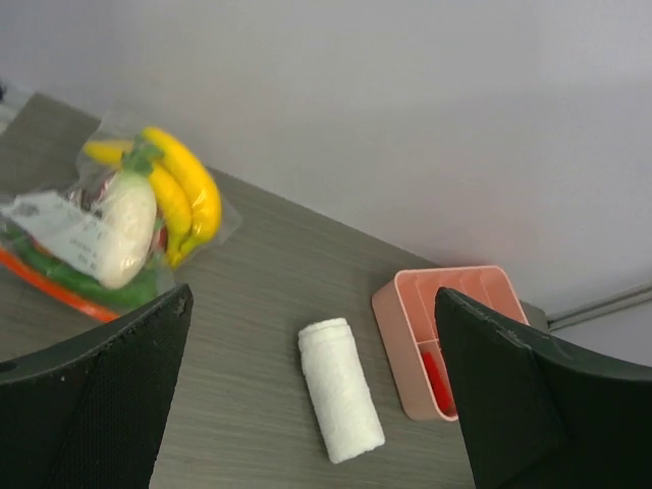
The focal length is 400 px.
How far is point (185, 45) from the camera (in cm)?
49.8
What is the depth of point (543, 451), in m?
0.080
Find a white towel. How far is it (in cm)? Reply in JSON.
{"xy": [347, 417], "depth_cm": 52.3}
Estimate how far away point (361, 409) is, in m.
0.532
